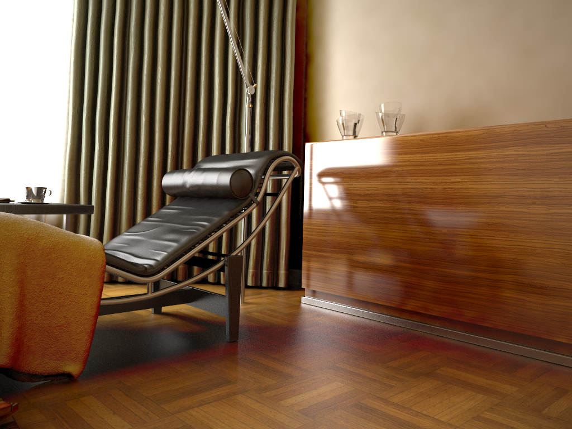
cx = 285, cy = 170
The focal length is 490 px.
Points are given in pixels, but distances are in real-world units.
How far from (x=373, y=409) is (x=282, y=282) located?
1.76 metres

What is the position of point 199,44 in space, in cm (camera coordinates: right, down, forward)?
(-59, -86, 338)

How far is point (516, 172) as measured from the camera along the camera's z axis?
1.94 m

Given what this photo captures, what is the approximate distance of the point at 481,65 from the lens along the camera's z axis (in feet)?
8.30

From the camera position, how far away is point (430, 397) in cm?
145

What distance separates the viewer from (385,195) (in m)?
2.38

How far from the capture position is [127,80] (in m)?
3.28

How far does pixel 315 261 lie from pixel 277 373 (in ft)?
3.60

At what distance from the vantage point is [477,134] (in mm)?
2063

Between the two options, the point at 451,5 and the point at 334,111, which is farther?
the point at 334,111

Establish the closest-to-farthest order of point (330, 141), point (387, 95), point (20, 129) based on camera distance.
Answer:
point (330, 141)
point (387, 95)
point (20, 129)

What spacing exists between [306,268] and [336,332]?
0.61 metres

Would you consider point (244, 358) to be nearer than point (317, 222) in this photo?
Yes

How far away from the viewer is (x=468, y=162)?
2.08 meters

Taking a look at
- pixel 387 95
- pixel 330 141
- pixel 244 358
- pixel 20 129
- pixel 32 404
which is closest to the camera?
pixel 32 404

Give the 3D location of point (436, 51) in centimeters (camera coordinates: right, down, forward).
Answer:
(83, -65, 272)

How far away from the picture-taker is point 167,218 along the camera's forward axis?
7.32 ft

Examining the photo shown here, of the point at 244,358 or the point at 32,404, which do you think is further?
the point at 244,358

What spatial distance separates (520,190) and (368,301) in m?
0.93

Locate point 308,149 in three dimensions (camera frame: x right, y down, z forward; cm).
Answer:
(12, -12, 278)

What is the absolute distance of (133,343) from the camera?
1.90 m

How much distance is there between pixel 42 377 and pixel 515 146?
6.06 feet

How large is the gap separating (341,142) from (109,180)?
1.57 m
